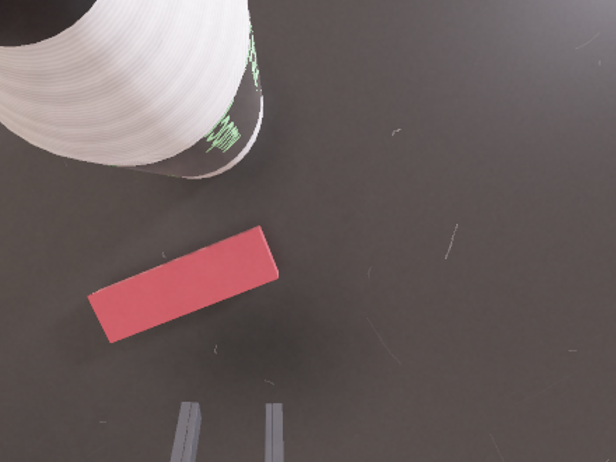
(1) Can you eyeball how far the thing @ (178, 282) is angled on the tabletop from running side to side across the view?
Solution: about 21°
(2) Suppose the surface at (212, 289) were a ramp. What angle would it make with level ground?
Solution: about 0°
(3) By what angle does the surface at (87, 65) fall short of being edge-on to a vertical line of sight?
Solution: about 29°
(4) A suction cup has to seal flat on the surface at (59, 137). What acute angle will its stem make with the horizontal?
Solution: about 30°
